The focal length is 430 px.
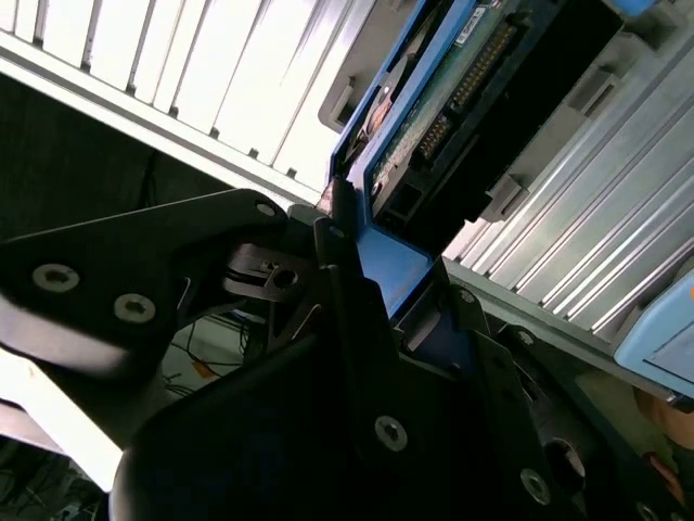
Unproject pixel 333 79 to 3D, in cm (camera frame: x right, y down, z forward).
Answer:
(-1.1, -15.3, 37.1)

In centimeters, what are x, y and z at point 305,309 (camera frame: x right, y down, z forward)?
(-1.0, 1.3, 10.2)

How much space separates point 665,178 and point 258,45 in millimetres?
395

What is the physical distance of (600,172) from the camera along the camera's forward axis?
0.41m

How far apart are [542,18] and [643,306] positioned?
46.1 centimetres

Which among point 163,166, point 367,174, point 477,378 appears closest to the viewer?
point 477,378

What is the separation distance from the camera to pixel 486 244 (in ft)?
1.48

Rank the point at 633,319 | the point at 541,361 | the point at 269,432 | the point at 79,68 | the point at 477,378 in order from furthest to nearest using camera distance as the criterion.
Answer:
the point at 633,319 > the point at 79,68 > the point at 541,361 > the point at 477,378 > the point at 269,432

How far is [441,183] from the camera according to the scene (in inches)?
5.09

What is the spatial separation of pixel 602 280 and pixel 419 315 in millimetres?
423

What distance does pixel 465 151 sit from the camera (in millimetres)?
124

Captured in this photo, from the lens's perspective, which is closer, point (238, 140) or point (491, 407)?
point (491, 407)

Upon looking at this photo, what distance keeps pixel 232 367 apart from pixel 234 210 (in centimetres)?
150.3

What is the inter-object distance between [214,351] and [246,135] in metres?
1.21

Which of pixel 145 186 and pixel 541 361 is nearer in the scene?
pixel 541 361

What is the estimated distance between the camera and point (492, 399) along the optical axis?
3.38 inches

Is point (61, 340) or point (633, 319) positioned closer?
point (61, 340)

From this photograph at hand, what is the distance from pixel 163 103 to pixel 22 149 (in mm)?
1202

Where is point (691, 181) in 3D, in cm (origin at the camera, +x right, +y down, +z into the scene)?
(33.2, -7.2, 40.8)

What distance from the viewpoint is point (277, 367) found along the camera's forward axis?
0.251 feet

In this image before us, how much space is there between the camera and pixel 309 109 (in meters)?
0.39

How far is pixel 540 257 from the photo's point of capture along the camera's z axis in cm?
45.7

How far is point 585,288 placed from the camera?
0.48m
